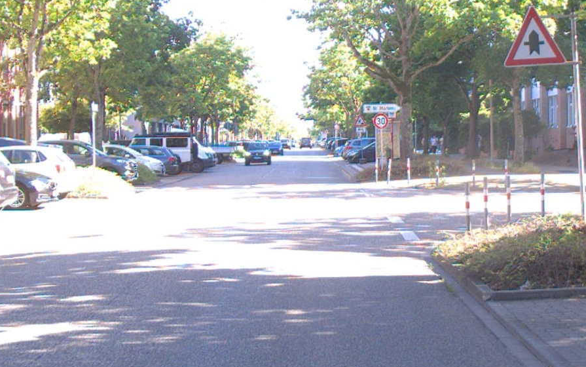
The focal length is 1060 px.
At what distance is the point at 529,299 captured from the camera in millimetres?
10280

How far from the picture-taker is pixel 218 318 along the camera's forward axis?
9502mm

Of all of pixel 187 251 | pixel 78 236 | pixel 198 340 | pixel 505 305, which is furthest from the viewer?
pixel 78 236

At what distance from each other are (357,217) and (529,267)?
33.3 ft

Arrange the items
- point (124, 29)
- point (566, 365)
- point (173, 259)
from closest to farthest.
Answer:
point (566, 365), point (173, 259), point (124, 29)

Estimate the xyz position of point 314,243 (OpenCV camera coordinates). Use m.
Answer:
(0.34, 0.88, 16.41)

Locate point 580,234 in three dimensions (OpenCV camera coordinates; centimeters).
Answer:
(316, 54, 1146)

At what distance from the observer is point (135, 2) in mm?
39376

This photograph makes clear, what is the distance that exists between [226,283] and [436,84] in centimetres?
4993

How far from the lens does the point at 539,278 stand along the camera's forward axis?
10.8 meters

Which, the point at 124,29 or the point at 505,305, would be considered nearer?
the point at 505,305

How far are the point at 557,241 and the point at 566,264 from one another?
289mm

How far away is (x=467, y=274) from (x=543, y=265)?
0.98 meters

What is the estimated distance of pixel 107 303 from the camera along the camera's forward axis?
10.5 metres

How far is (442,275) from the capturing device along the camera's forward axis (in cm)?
1240

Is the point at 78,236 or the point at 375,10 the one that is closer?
the point at 78,236

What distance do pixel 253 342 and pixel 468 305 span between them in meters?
2.76

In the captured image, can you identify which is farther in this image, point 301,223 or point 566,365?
point 301,223

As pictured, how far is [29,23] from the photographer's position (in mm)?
34803

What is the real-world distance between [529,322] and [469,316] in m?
0.72

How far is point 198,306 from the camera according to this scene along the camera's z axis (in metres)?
10.3

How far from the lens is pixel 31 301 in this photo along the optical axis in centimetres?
1087

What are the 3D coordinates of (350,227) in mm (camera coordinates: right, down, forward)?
(1042, 755, 19068)
